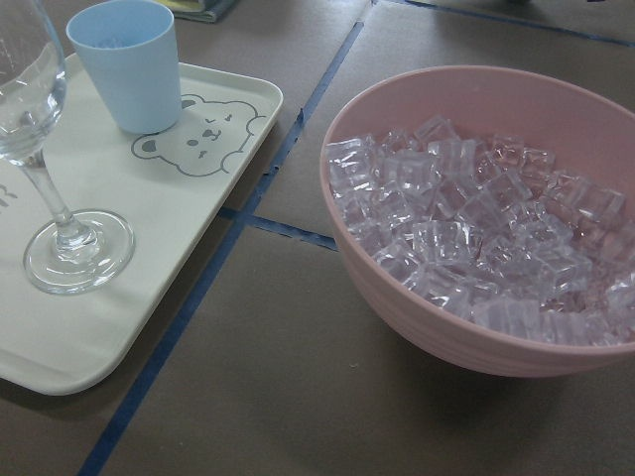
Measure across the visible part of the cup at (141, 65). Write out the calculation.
Actual span ≈ 6.6 cm
Edges: (87, 71), (177, 62)
Span in the image = sqrt((177 - 87)^2 + (71 - 62)^2) = 90 px
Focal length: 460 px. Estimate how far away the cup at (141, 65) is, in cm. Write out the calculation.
Distance = focal length * actual span / span in the image = 460 * 6.6 / 90 = 33.7 cm
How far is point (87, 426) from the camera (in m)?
0.241
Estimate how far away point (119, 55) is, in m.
0.326
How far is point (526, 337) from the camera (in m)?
0.195
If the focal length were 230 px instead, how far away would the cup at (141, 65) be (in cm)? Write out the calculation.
Distance = focal length * actual span / span in the image = 230 * 6.6 / 90 = 16.9 cm
